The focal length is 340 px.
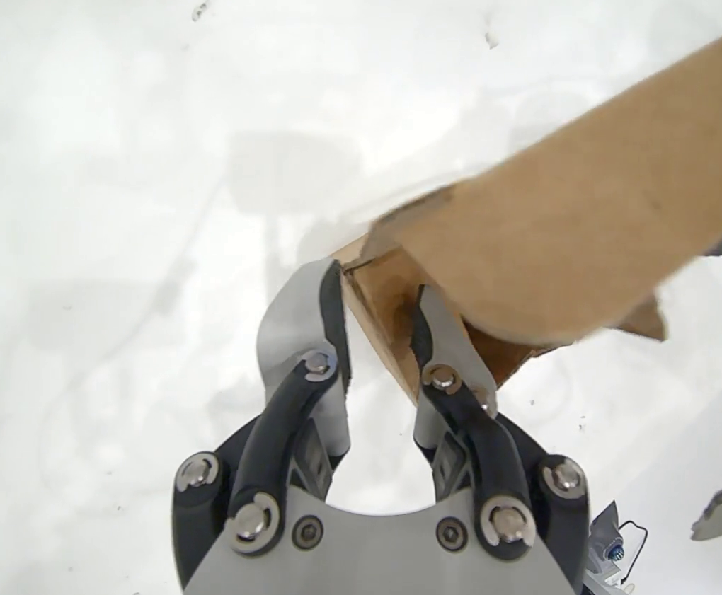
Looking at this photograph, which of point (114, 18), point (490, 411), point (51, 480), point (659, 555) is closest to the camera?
point (490, 411)

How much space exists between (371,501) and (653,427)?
0.248 metres

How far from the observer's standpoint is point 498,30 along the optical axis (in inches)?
7.61

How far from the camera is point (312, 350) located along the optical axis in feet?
0.315

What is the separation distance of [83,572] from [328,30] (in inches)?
13.36

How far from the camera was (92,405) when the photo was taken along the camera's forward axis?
18.0cm

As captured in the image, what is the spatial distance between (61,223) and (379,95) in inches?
6.90

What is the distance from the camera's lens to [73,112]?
0.160 m

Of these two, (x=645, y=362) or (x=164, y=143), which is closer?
(x=164, y=143)

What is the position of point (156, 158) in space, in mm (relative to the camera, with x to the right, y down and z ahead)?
(-102, -69, 170)

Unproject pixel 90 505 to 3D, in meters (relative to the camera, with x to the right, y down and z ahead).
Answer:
(-0.153, 0.117, 0.187)

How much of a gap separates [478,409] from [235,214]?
155 mm

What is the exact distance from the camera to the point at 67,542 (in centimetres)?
18.7

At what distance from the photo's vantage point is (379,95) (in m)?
0.186

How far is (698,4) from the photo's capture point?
0.719 ft

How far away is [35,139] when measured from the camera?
0.158 metres

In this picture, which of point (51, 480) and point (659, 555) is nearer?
point (51, 480)

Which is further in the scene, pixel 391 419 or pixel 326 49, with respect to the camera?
pixel 391 419

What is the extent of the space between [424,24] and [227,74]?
112 mm

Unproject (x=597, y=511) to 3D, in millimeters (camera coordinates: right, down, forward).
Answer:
(200, 182, 266)

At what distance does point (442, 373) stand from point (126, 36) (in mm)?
211

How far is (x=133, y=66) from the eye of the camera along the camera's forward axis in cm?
16.2

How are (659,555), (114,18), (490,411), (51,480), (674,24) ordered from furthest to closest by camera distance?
(659,555), (674,24), (51,480), (114,18), (490,411)
